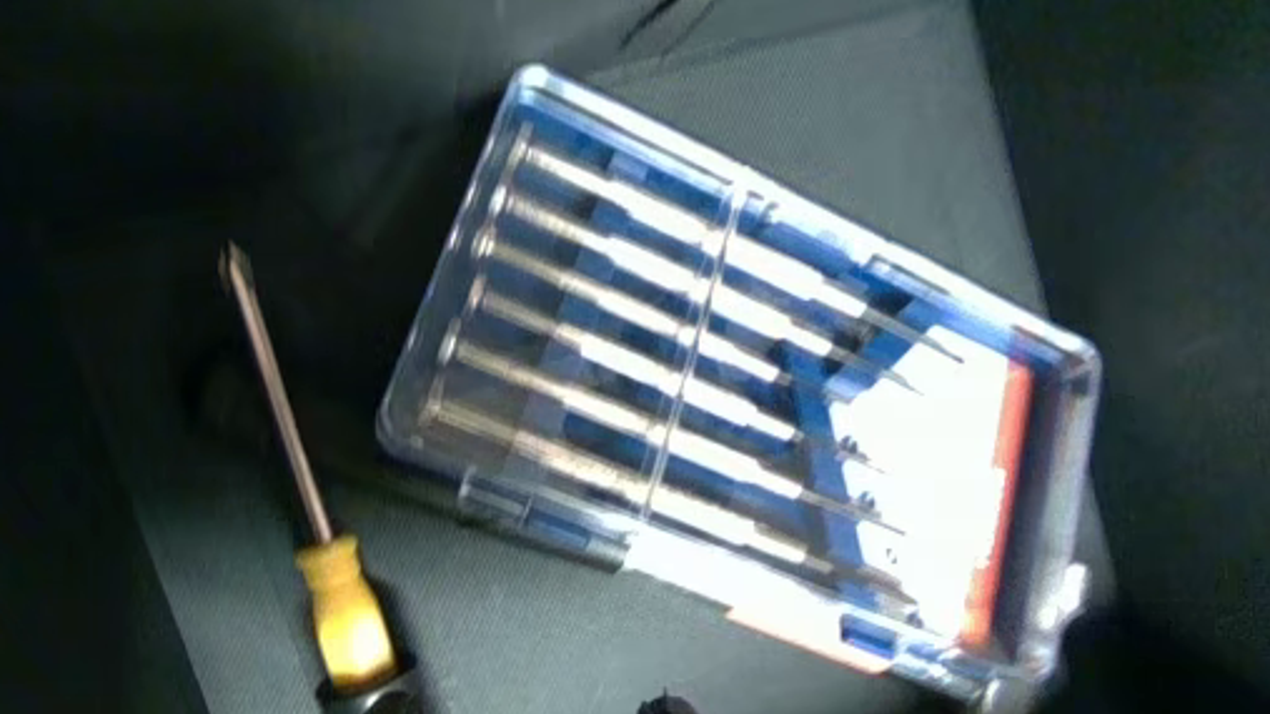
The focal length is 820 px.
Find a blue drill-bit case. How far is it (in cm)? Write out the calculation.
Position in the image: (715, 394)
Endpoints: (695, 592), (844, 220)
Size in pixels = sqrt((844 - 695)^2 + (592 - 220)^2) = 401 px
Actual size: about 7.6 cm
Depth = focal length * actual size / size in pixels = 820 * 7.6 / 401 = 15.5 cm
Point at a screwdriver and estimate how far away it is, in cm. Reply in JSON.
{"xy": [351, 632], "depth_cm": 13.4}
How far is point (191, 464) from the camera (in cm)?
14.4
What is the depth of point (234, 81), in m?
0.111
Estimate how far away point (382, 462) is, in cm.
14.0
